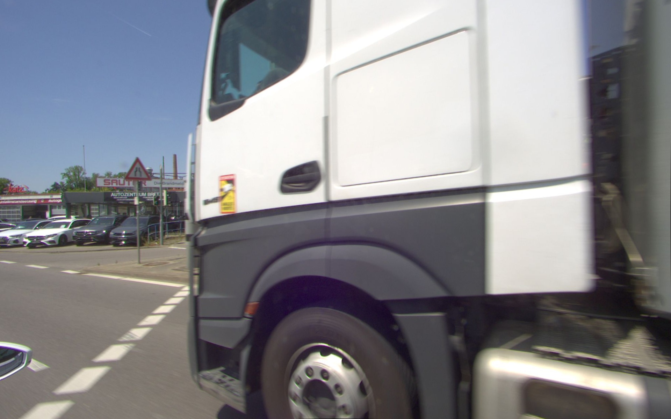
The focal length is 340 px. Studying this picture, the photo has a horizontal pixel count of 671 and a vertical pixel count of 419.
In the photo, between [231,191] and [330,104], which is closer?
[330,104]

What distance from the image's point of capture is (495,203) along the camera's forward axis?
1334 millimetres

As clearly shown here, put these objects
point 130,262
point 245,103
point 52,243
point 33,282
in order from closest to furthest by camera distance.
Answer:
point 245,103 < point 33,282 < point 130,262 < point 52,243

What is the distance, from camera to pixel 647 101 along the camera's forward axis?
1108 millimetres

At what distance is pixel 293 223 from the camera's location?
2.02 metres

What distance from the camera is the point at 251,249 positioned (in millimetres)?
2121

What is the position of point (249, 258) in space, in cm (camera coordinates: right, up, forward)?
(-55, -26, 219)

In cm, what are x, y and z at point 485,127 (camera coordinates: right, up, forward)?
(59, 33, 135)

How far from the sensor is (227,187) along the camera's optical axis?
2297 mm

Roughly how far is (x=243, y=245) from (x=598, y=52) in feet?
6.34

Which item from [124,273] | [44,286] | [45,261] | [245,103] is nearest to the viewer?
[245,103]

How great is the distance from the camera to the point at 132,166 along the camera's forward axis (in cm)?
1142

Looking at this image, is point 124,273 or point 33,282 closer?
point 33,282

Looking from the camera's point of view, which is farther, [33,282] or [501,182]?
[33,282]

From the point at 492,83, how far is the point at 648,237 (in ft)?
2.38

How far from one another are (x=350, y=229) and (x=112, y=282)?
30.3ft

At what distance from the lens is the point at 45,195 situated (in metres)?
62.3

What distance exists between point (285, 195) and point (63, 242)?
24.2 meters

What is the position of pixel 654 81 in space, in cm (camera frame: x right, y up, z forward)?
(102, 42, 111)

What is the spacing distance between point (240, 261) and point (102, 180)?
1207 inches

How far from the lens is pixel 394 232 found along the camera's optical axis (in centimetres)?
162

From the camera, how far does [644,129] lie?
1.07 metres

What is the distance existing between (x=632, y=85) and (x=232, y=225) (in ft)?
6.97
